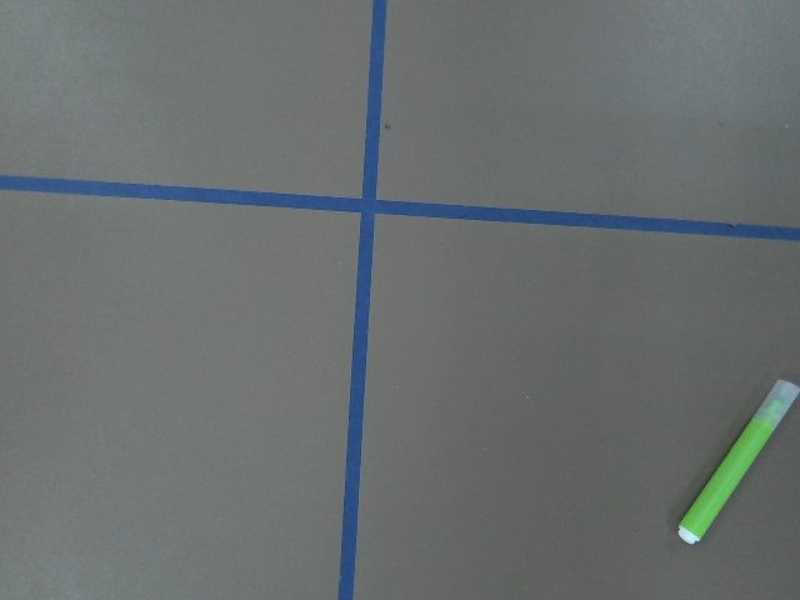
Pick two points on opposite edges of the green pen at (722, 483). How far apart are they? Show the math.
Real size ≈ 13.4 cm
Edge pixels: (684, 540), (791, 384)
Size in the image = √((791 − 684)² + (540 − 384)²) = 189 px
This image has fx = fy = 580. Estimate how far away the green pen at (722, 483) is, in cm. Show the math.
Depth = focal length × real size ÷ size in the image = 580 × 13.4 ÷ 189 = 41.1 cm
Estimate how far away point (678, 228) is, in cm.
42.3
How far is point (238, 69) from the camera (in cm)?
41.3
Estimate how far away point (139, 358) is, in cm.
39.6
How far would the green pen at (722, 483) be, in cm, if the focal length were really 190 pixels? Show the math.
Depth = focal length × real size ÷ size in the image = 190 × 13.4 ÷ 189 = 13.5 cm
